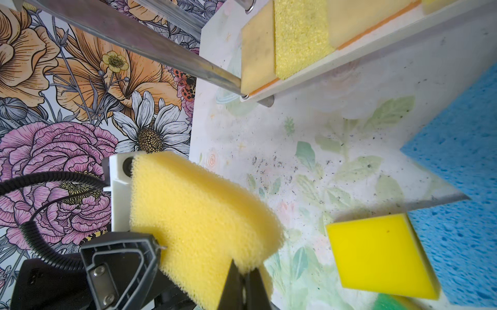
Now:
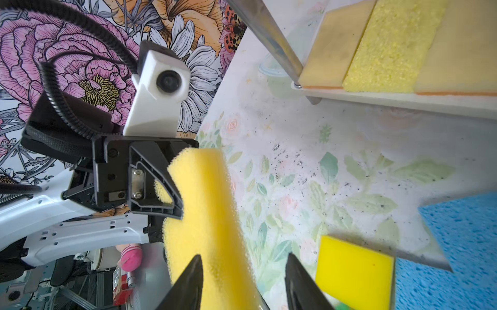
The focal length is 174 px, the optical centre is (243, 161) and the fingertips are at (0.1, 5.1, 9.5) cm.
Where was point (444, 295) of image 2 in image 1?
[475, 229]
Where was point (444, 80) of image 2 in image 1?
[351, 25]
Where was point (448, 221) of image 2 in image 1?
[433, 147]
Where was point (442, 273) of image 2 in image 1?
[460, 205]
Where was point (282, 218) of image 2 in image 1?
[286, 227]
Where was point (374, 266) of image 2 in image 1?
[389, 232]
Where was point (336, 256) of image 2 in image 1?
[348, 242]
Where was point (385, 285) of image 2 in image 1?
[411, 248]
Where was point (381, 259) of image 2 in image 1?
[392, 222]
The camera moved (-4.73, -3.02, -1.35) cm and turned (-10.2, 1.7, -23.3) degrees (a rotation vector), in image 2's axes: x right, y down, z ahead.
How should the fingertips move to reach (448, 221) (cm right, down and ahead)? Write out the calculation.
In image 1: (433, 147)
Lens distortion: small
With the camera's turn undone = (433, 147) rotated by (10.2, -1.7, 23.3) degrees = (417, 190)
Shift in x = 417 − 448 = -31 px
Pixels from centre = 417 − 243 = 174 px
Depth = (focal length × move right − pixels from centre × move ahead) ÷ shift = (174 × (-4.73) − 174 × (-1.35)) ÷ (-31) = (-823.02 − (-234.9)) ÷ (-31) = -588.12 ÷ (-31) = 19.0 cm
Right of the camera ≈ 22.5 cm
Down from the camera ≈ 6.0 cm
Offset = (right, down, depth) − fingertips = (22.5, 6.0, 19.0) − (0.1, 5.1, 9.5) = (22.4, 0.9, 9.5) cm
If I closed now, would that point be between the fingertips? no
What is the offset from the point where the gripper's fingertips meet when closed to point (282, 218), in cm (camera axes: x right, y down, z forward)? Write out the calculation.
In image 1: (286, 227)
Lens distortion: small, but non-square pixels can throw off triangulation
Depth ≈ 34.4 cm
Right of the camera ≈ 7.6 cm
Down from the camera ≈ 10.5 cm
Offset = (right, down, depth) − fingertips = (7.6, 10.5, 34.4) − (0.1, 5.1, 9.5) = (7.5, 5.4, 24.9) cm
If I closed now, would that point be between the fingertips? no
